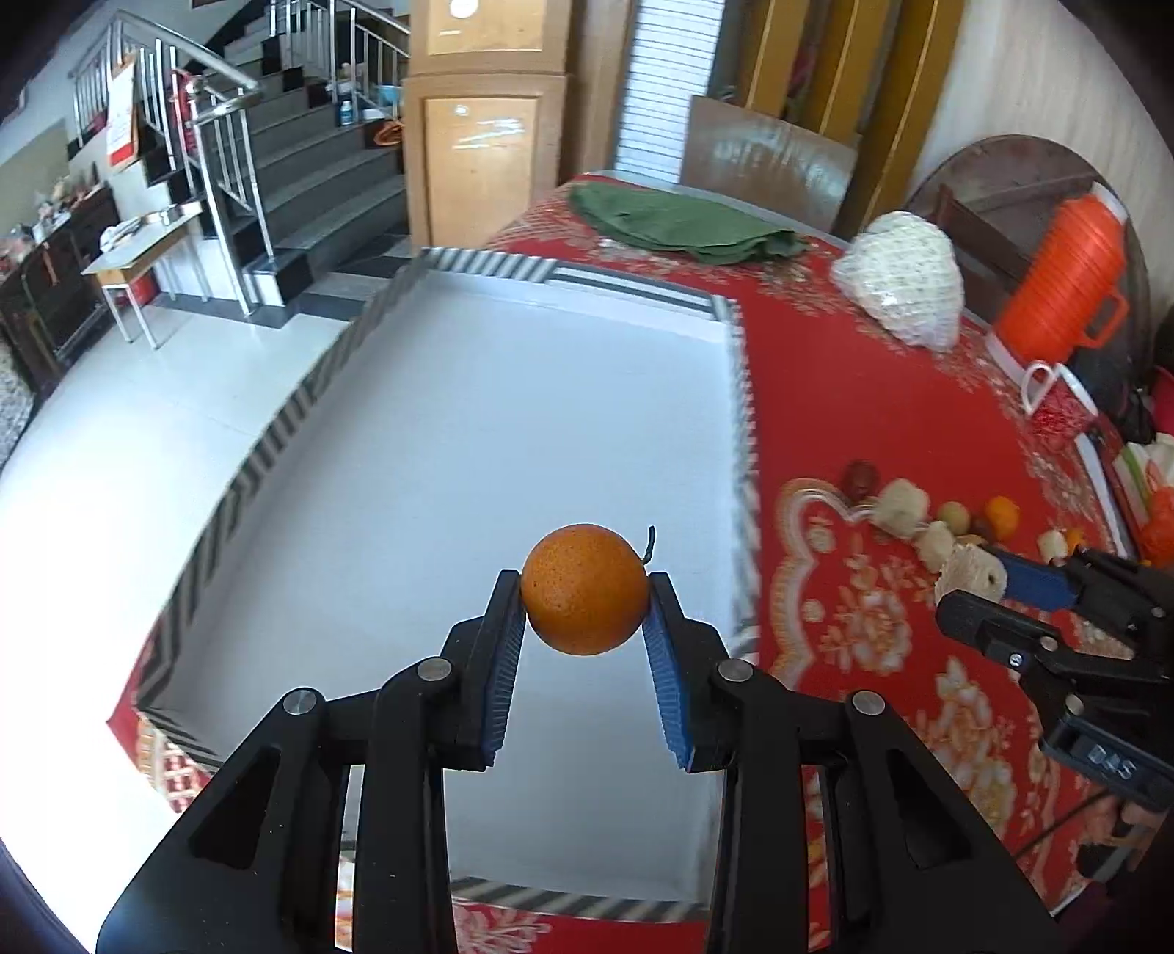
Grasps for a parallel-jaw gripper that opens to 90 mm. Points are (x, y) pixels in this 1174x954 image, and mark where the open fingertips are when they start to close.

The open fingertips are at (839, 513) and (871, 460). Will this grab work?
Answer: Yes

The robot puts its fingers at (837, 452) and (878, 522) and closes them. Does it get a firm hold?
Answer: No

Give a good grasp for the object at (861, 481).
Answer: [[832, 509], [874, 461]]

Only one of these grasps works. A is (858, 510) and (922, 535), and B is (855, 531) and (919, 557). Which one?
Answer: A

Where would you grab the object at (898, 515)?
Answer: [[866, 484], [917, 552]]

